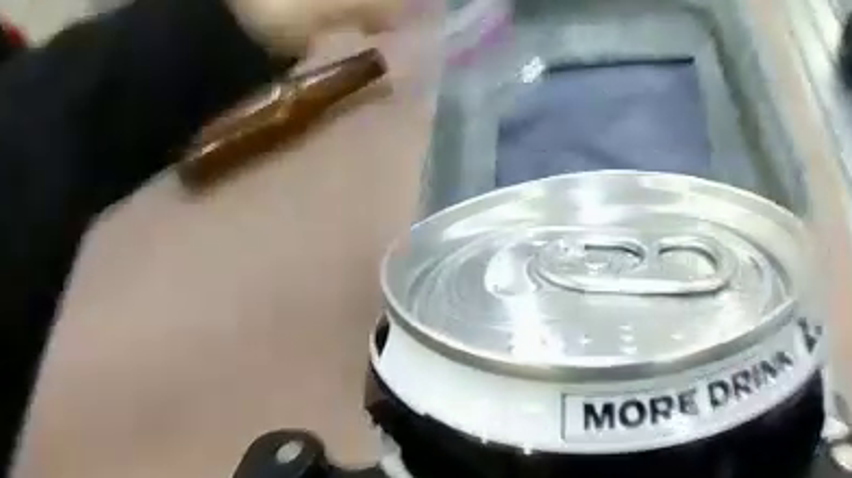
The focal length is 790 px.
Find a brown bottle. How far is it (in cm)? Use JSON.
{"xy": [298, 98], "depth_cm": 62.4}
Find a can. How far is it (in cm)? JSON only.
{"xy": [598, 353], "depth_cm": 9.2}
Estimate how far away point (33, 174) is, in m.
0.327
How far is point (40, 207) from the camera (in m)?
0.332
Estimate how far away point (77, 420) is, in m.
0.494
